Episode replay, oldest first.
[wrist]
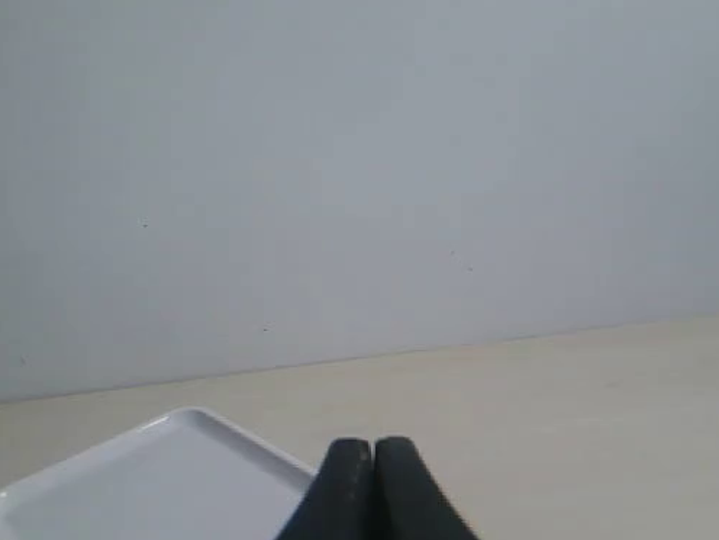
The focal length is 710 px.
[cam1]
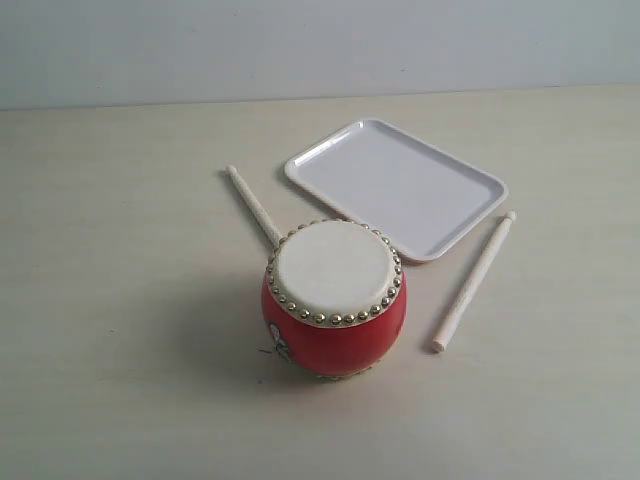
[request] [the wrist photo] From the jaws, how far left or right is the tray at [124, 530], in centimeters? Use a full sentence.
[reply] The horizontal offset in the image from the tool tip to the tray at [124, 530] is 16.1cm to the left.
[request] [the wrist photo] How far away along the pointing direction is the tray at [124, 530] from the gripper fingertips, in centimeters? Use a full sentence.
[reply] The approach-axis offset between the TCP and the tray at [124, 530] is 29.8cm.
